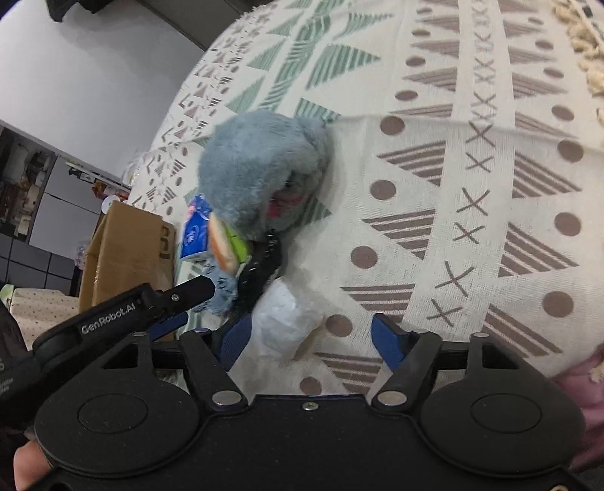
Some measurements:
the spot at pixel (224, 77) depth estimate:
40.8 cm
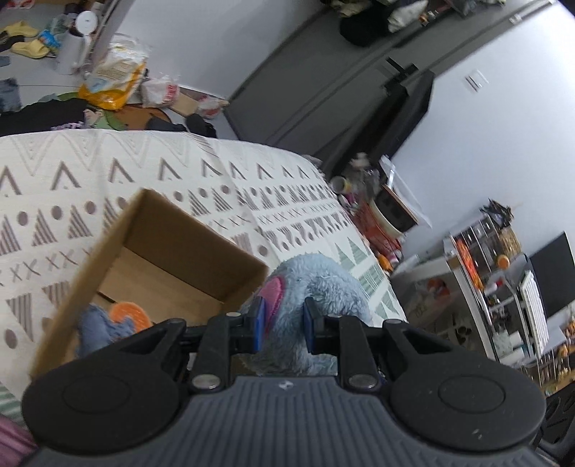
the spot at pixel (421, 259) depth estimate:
106.3 cm
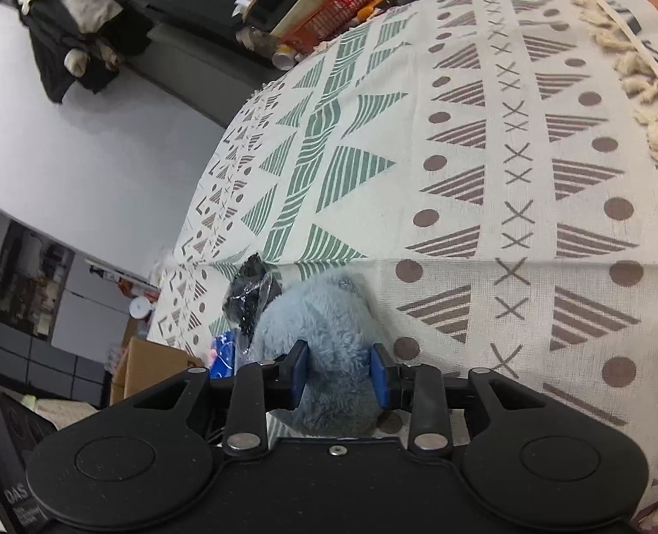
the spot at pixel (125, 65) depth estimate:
112.8 cm
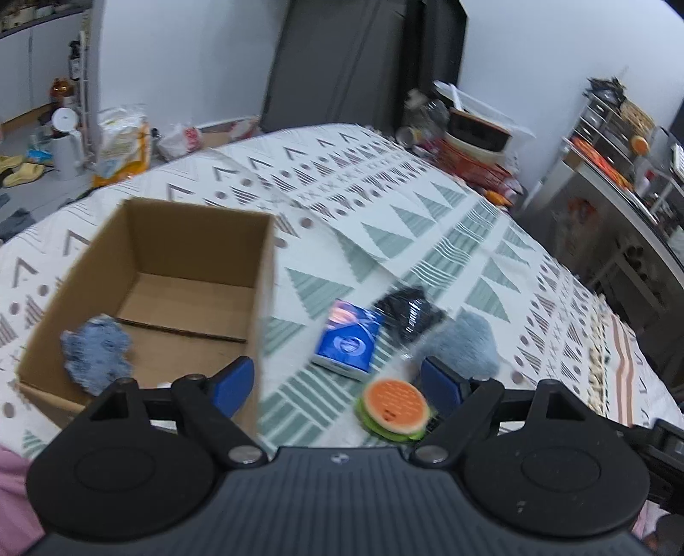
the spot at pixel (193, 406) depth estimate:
7.6 cm
